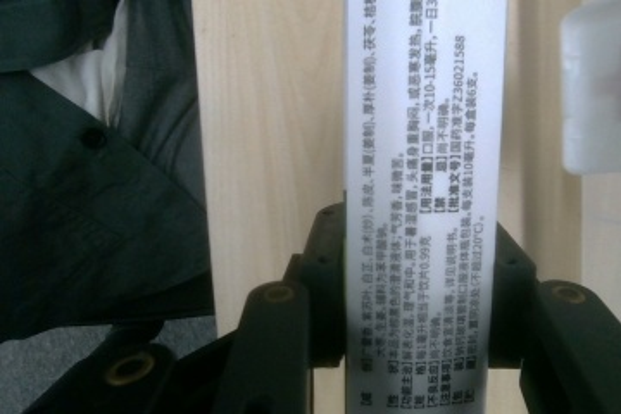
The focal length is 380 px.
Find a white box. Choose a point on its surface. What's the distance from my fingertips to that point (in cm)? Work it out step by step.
Where the fingertips would meet: pixel (394, 228), depth ≈ 11.2 cm
White box: pixel (418, 130), depth ≈ 6.7 cm
Ahead = object depth - fingertip depth = 6.7 - 11.2 = -4.5 cm
Right of the fingertips ≈ 0.1 cm
Down from the fingertips ≈ -2.0 cm
Straight-line distance = √(ahead² + right² + down²) = √((-4.5)² + 0.1² + (-2.0)²) = 4.9 cm
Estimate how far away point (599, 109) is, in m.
0.15
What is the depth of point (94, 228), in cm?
28.9
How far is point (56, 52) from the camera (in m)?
0.25
